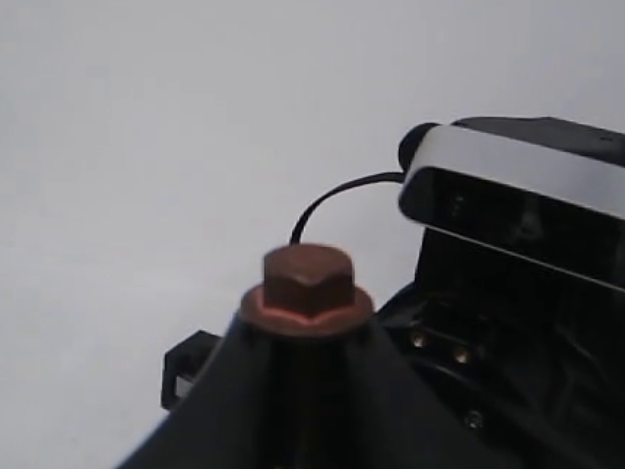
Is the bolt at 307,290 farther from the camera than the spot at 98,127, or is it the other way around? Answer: the spot at 98,127
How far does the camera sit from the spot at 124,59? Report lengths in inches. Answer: 26.8in
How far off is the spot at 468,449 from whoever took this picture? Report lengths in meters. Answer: 0.079m
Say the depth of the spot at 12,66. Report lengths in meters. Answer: 0.711m
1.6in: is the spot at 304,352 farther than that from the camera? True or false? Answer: true
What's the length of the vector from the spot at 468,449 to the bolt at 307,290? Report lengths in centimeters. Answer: 2.9cm
